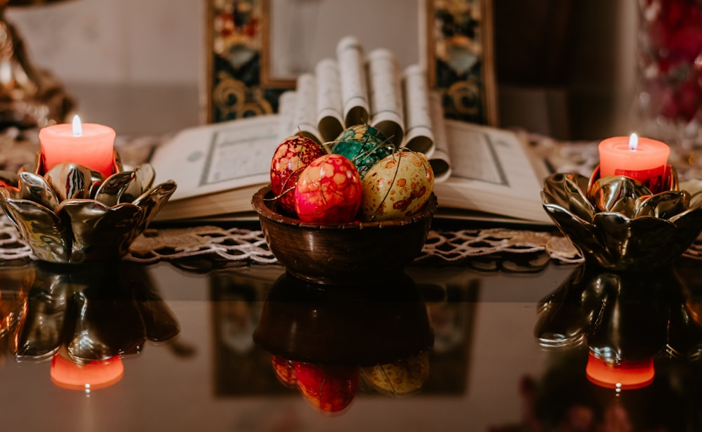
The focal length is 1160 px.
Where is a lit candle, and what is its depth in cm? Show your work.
Location: (78, 145)
Edges: (39, 141), (113, 149)
Apparent size = sqrt((113 - 39)^2 + (149 - 141)^2) = 74 px
Real size ≈ 5.1 cm
Depth = focal length * real size / apparent size = 1160 * 5.1 / 74 = 79.9 cm
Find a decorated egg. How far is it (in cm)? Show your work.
Location: (291, 167)
Edges: (278, 203), (302, 136)
Apparent size = sqrt((302 - 278)^2 + (203 - 136)^2) = 71 px
Real size ≈ 4.7 cm
Depth = focal length * real size / apparent size = 1160 * 4.7 / 71 = 76.8 cm
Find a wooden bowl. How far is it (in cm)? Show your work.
Location: (342, 243)
Edges: (265, 239), (421, 249)
Apparent size = sqrt((421 - 265)^2 + (249 - 239)^2) = 156 px
Real size ≈ 10.0 cm
Depth = focal length * real size / apparent size = 1160 * 10.0 / 156 = 74.4 cm
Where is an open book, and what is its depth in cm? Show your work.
Location: (254, 142)
Edges: (153, 165), (543, 176)
Apparent size = sqrt((543 - 153)^2 + (176 - 165)^2) = 390 px
Real size ≈ 30.9 cm
Depth = focal length * real size / apparent size = 1160 * 30.9 / 390 = 91.9 cm
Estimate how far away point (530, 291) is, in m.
0.777
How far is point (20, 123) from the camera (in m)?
1.142
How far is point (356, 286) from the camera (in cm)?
76.2
